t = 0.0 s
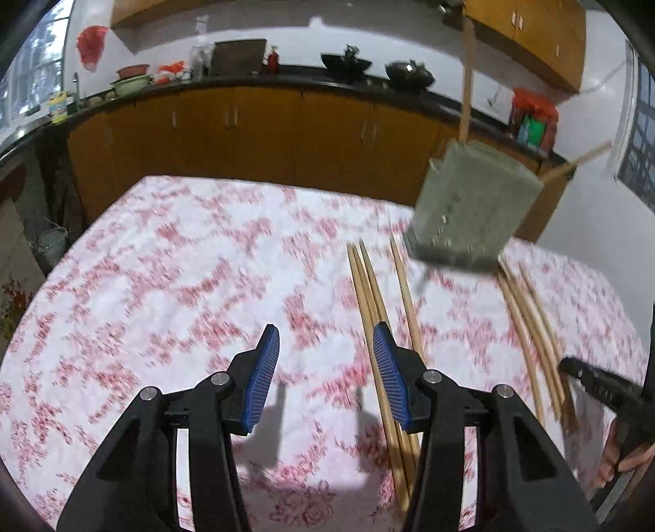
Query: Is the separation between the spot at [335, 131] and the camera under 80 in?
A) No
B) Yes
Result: B
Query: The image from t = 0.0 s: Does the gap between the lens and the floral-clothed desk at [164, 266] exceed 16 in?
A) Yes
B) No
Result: B
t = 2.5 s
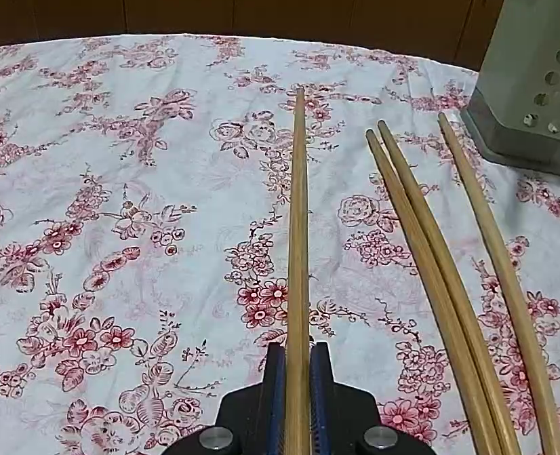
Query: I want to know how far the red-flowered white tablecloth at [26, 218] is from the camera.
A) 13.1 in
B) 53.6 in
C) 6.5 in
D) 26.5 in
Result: C
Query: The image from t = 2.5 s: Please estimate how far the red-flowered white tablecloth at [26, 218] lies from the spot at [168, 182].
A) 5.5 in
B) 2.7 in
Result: B
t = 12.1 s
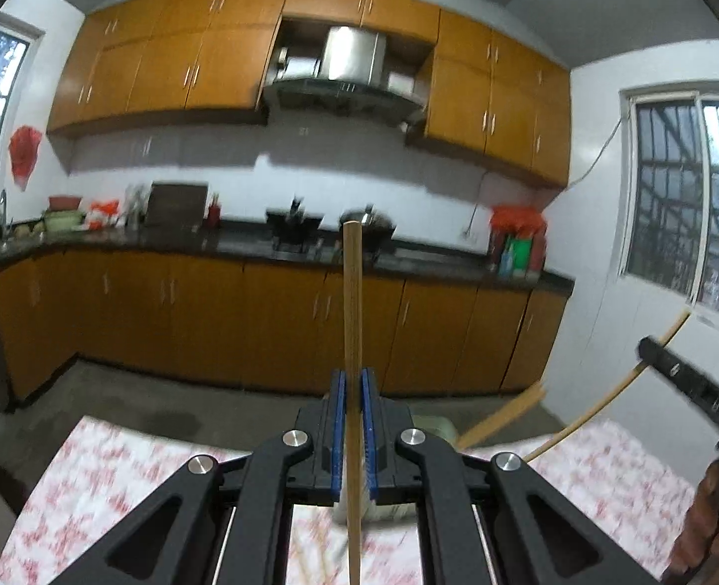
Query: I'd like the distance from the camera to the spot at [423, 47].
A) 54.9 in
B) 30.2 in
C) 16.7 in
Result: A
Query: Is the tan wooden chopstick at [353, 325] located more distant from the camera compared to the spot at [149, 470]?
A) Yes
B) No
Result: B
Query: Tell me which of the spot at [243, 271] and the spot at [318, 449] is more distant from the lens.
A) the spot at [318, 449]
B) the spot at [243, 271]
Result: B
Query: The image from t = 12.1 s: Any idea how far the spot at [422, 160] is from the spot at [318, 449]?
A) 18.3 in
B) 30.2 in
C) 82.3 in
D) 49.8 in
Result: C
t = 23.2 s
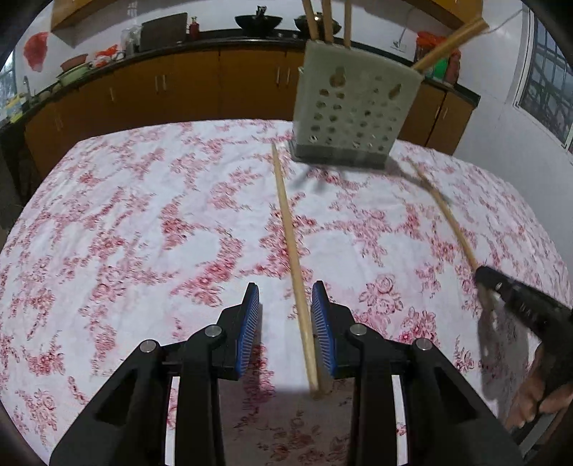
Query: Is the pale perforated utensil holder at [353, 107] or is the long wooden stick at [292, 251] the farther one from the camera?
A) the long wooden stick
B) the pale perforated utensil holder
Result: B
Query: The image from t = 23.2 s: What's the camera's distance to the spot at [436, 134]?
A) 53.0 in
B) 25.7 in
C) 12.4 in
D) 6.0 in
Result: A
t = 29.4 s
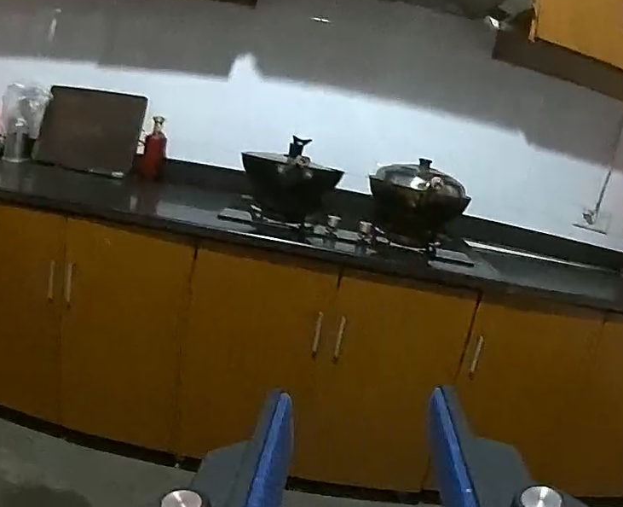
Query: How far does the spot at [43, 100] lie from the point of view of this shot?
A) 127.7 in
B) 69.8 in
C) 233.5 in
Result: B
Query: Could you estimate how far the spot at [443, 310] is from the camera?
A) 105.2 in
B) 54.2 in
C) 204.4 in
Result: B
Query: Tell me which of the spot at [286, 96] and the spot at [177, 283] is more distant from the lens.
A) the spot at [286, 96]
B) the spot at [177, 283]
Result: A
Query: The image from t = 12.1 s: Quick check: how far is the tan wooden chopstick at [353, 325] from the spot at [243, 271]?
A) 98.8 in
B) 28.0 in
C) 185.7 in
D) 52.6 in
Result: D
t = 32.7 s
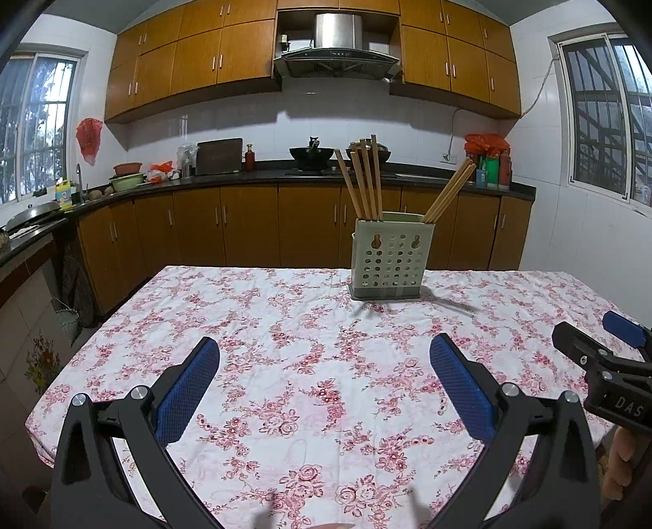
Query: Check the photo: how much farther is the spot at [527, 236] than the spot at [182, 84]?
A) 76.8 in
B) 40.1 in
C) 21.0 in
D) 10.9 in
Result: D
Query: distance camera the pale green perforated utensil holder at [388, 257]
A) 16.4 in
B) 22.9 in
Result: A
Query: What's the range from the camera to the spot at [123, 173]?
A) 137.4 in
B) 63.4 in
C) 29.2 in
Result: B
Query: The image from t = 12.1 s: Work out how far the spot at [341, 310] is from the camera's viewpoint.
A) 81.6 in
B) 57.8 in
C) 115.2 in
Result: B
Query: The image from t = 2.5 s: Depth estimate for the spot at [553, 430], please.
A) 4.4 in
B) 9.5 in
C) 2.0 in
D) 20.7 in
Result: A
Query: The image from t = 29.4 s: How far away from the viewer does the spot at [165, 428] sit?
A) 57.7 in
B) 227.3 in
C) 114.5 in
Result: A
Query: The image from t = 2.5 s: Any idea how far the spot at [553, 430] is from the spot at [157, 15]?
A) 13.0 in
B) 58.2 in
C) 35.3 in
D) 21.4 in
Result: B
